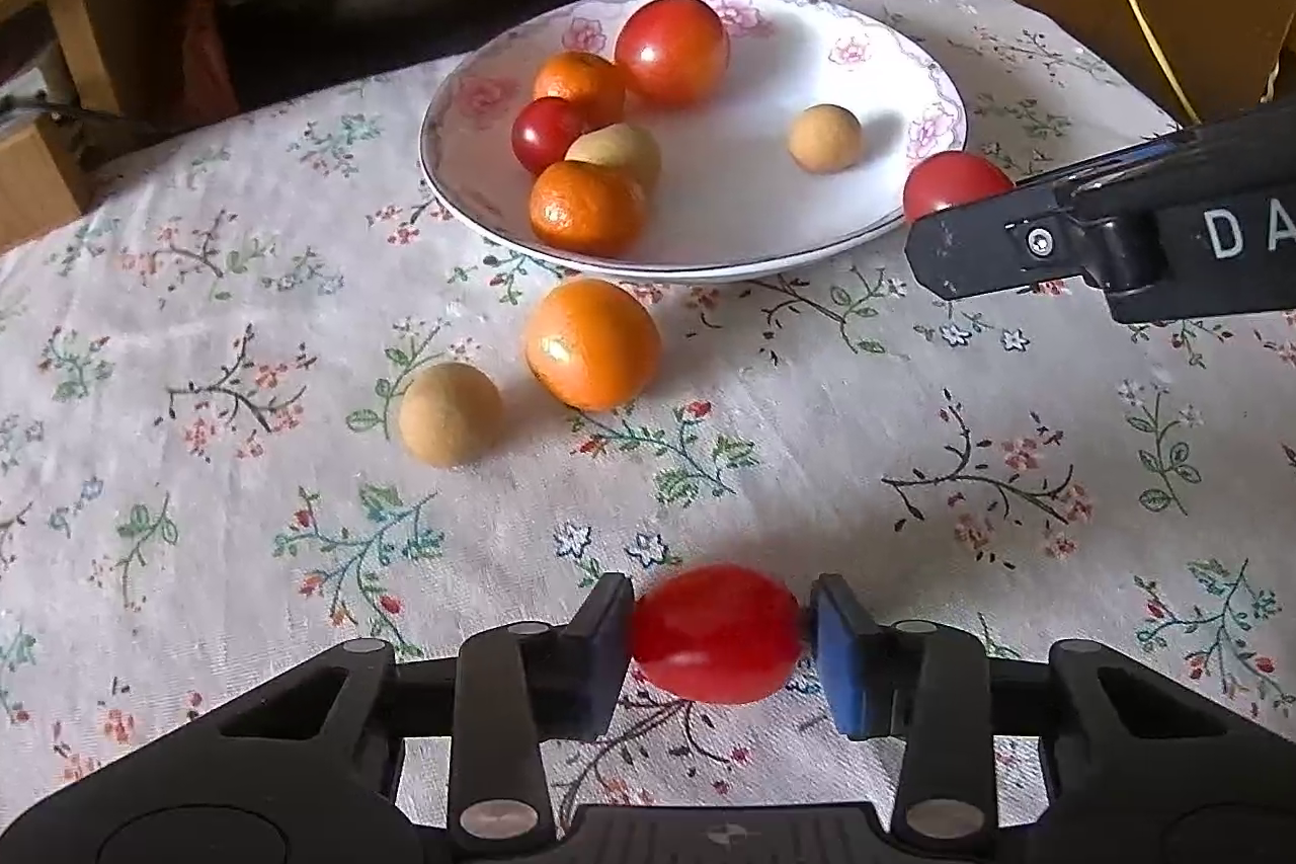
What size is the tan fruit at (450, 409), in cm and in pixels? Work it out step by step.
Actual size ≈ 2.6 cm
Edges: (450, 362), (450, 468)
Apparent size = 468 - 362 = 106 px
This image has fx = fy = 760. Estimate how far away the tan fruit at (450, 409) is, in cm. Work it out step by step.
Distance = focal length · actual size / apparent size = 760 · 2.6 / 106 = 18.6 cm
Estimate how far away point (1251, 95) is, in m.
0.48
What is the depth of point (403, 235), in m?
0.24
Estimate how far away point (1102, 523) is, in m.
0.18
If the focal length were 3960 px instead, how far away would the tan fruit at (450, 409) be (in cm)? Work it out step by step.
Distance = focal length · actual size / apparent size = 3960 · 2.6 / 106 = 97.1 cm
